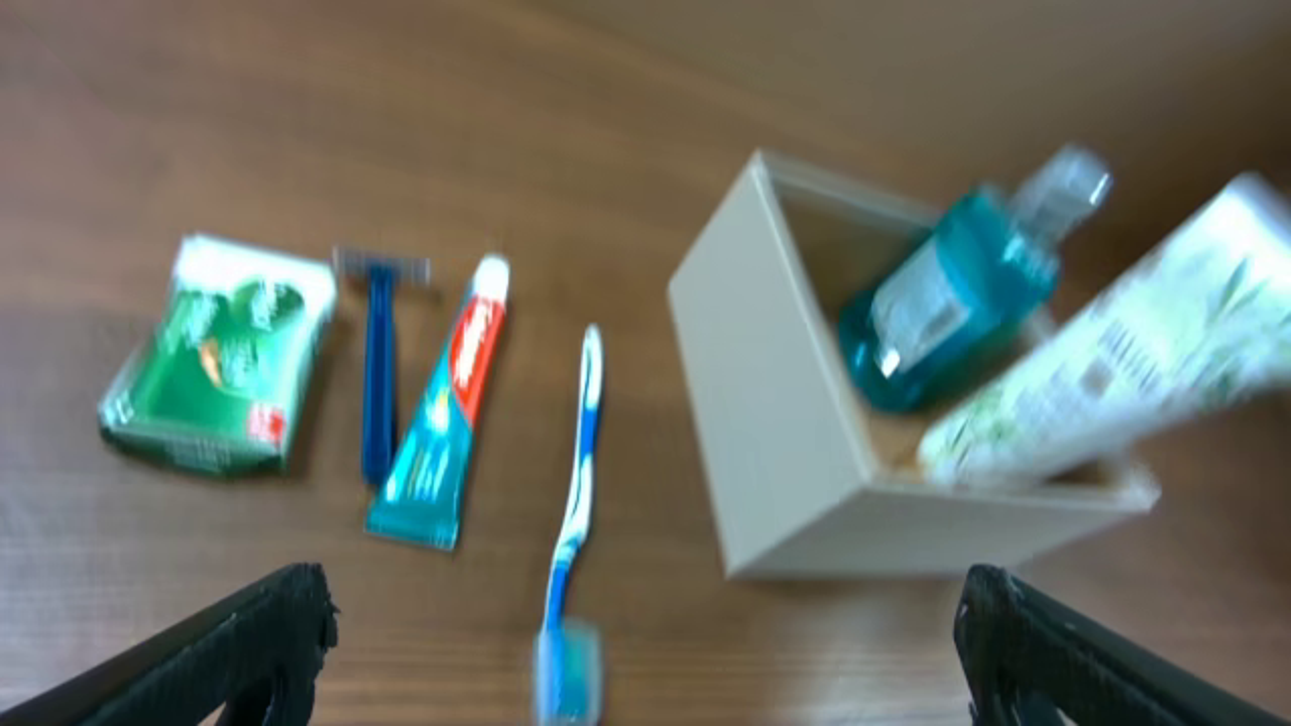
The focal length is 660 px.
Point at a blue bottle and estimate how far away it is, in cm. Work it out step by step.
Position in the image: (930, 323)
Opposite edges: (860, 388), (1102, 165)
Apparent size = sqrt((1102 - 860)^2 + (388 - 165)^2) = 329 px
Actual size ≈ 17.5 cm
Distance from the camera = focal length * actual size / apparent size = 660 * 17.5 / 329 = 35.1 cm
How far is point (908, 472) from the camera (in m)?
0.384
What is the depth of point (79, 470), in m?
0.223
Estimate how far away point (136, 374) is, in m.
0.224
